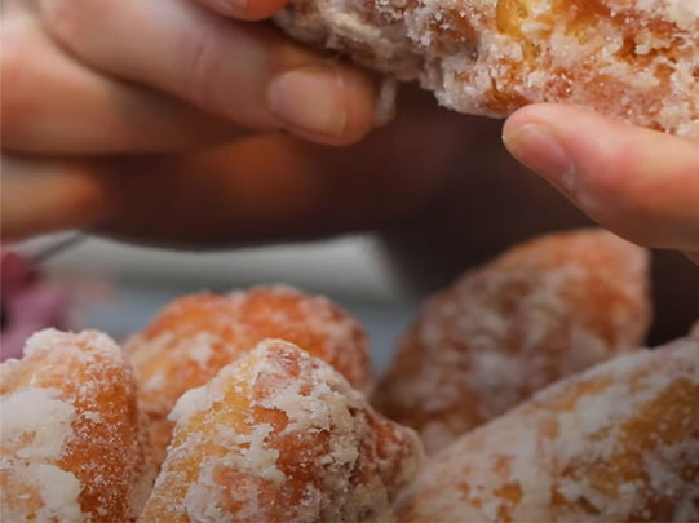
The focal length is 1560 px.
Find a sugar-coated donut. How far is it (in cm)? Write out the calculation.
Location: (516, 331)
Endpoints: (381, 411), (645, 253)
Size in pixels = sqrt((645 - 381)**2 + (411 - 253)**2) = 308 px
Actual size ~ 6.6 cm
Distance = focal length * actual size / size in pixels = 1560 * 6.6 / 308 = 33.4 cm
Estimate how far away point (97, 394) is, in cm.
23.7
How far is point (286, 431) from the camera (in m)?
0.227
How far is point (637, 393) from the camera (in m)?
0.268
